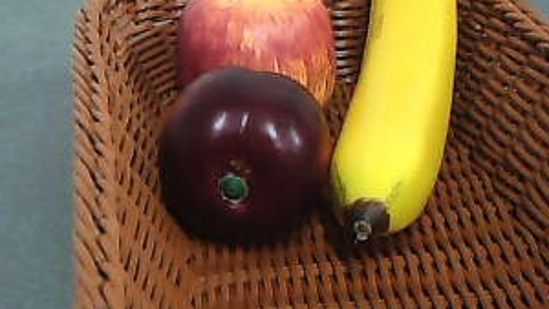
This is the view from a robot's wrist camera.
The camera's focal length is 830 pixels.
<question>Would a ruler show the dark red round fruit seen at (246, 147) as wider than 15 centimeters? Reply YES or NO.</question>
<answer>NO</answer>
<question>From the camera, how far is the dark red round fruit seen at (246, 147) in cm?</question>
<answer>28.8 centimeters</answer>
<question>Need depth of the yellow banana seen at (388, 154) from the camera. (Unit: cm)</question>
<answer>29.6 centimeters</answer>
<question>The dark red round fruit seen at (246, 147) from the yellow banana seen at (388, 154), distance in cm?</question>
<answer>5.2 centimeters</answer>
